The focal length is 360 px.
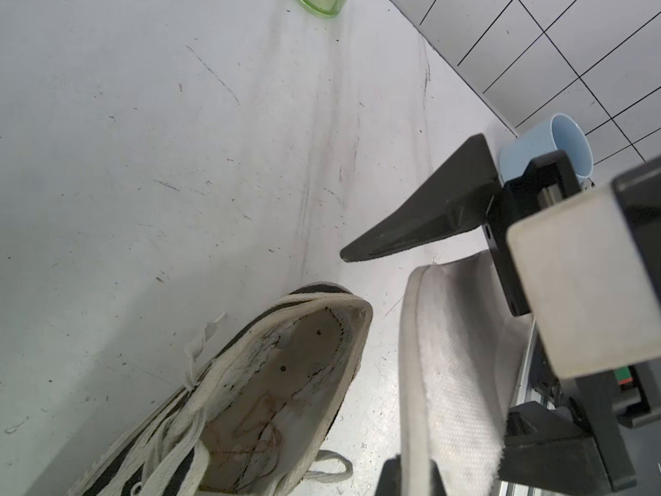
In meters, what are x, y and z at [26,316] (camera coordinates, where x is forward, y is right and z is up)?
(0.248, -0.173, -0.039)

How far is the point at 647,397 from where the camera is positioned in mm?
105

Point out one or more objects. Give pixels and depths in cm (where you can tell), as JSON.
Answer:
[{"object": "shoe", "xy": [264, 423], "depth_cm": 25.1}, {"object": "blue cup", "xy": [545, 141]}]

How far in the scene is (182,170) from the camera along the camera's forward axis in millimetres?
309

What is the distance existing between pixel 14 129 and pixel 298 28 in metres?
0.252

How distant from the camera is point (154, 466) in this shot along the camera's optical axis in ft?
0.599

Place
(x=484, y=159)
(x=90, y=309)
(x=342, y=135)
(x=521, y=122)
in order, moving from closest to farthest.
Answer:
1. (x=484, y=159)
2. (x=90, y=309)
3. (x=342, y=135)
4. (x=521, y=122)

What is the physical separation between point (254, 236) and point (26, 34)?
0.190 m

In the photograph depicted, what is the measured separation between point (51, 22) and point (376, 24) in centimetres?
31.1

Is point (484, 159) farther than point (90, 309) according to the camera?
No

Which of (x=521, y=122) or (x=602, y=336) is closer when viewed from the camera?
(x=602, y=336)

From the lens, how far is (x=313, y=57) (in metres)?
0.397

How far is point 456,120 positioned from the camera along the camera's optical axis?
46.5 centimetres

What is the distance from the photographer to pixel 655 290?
0.051 m

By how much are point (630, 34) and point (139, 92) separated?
54.2cm

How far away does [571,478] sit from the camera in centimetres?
10.9

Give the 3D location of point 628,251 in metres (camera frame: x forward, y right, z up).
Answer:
(0.055, 0.053, 0.000)

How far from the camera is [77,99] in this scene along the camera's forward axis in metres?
0.299
